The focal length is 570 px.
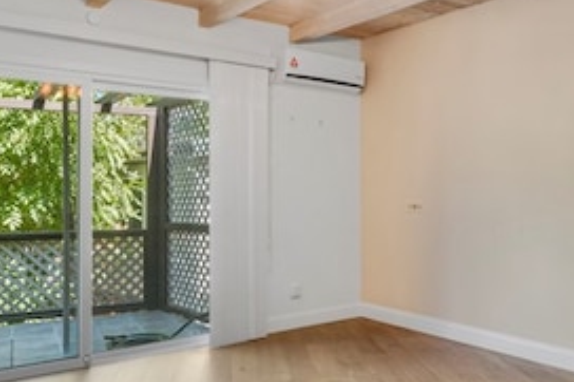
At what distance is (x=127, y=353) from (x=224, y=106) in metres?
1.88

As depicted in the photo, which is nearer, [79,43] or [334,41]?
[79,43]

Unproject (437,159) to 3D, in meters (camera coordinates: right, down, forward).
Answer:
(1.19, -0.25, 4.41)

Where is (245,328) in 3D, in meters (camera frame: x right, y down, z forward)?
(-0.31, 1.04, 4.30)

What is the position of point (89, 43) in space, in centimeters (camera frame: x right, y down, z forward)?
(-128, -96, 376)

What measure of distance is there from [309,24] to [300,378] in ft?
8.75

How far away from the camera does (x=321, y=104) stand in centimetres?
488

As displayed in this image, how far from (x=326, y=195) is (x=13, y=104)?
8.13 feet

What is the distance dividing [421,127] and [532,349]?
1.86 m

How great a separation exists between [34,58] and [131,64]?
2.03 ft

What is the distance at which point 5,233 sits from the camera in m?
4.15

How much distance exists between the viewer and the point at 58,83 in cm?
369

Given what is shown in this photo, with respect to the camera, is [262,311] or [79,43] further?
[262,311]

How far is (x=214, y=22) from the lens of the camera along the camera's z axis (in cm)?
409

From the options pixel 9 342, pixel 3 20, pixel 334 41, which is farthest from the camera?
pixel 334 41

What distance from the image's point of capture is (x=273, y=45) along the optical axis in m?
4.56

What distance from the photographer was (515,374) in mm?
3437

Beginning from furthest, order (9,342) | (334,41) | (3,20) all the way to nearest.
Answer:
(334,41) → (9,342) → (3,20)

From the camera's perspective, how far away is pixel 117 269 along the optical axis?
14.2 ft

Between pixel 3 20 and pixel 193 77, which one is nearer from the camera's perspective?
pixel 3 20

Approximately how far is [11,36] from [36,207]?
1.16 metres

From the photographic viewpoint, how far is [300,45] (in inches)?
188

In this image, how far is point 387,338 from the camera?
4313mm
